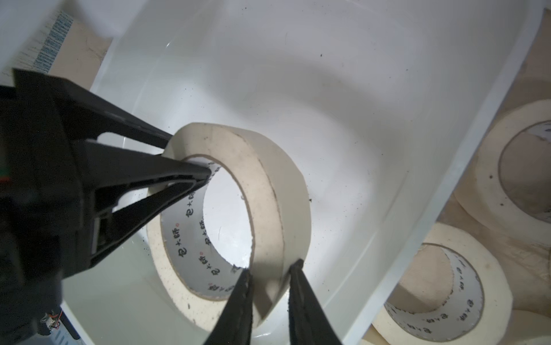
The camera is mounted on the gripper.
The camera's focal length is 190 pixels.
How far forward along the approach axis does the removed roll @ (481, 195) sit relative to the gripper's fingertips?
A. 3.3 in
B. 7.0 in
A
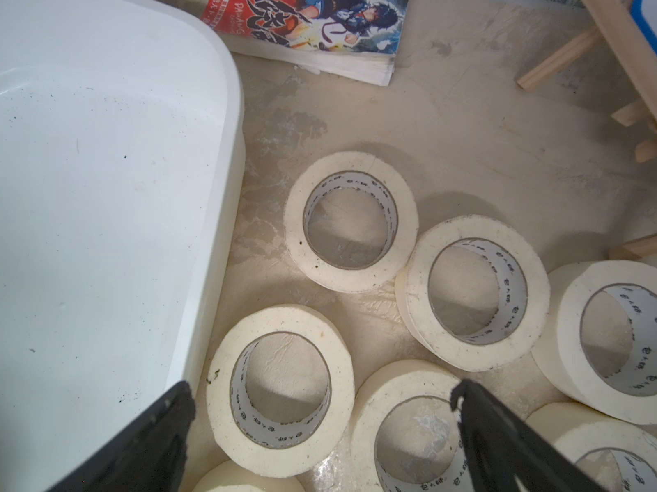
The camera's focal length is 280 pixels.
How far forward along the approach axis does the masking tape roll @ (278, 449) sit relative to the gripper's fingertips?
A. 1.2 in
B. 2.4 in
B
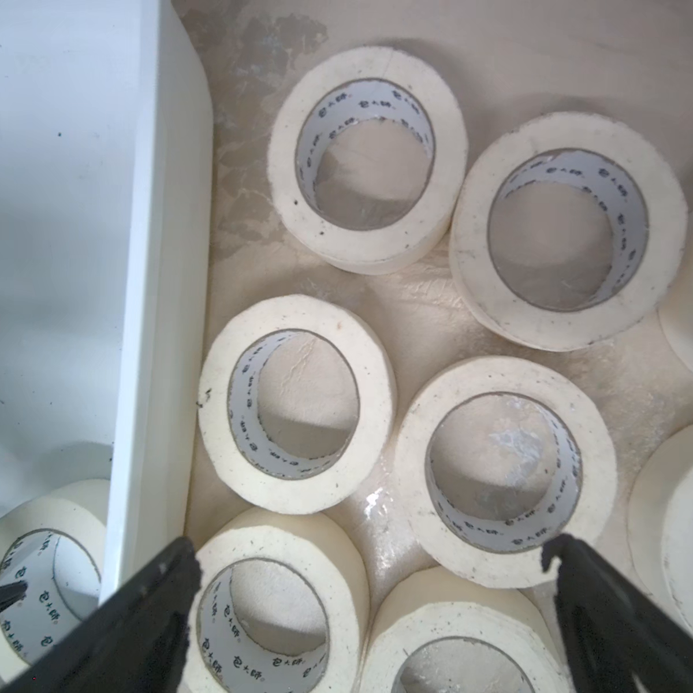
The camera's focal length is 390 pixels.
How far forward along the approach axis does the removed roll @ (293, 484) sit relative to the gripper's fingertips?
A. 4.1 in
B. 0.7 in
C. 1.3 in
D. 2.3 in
A
